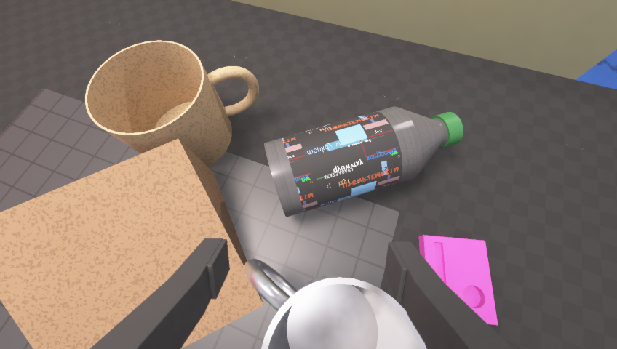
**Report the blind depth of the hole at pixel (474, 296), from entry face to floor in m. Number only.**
0.006

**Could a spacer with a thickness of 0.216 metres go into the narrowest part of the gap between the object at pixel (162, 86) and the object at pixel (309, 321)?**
No.

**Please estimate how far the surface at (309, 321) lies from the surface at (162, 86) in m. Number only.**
0.260

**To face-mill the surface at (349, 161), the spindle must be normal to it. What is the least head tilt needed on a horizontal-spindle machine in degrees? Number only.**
65

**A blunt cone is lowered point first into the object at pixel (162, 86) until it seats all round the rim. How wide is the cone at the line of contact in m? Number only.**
0.088

